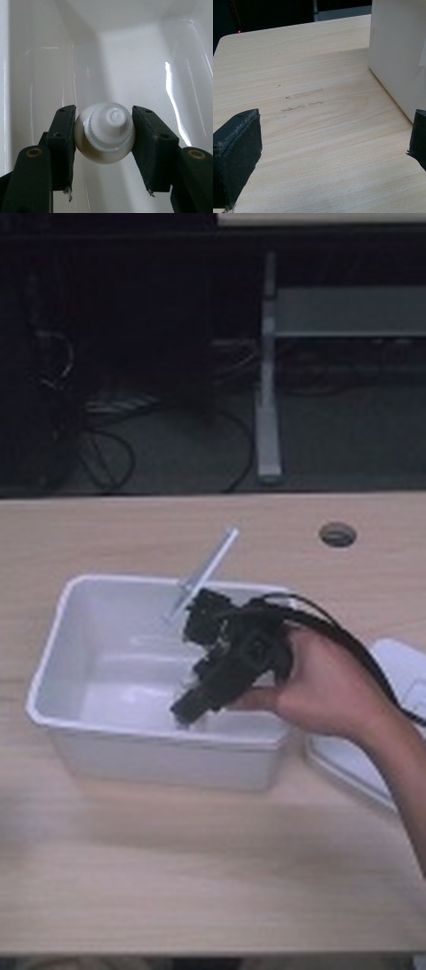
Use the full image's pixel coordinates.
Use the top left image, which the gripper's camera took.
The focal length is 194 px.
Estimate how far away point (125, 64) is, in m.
0.22
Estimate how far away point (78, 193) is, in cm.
20.2
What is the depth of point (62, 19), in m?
0.20
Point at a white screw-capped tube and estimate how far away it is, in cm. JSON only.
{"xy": [105, 130], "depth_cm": 8.3}
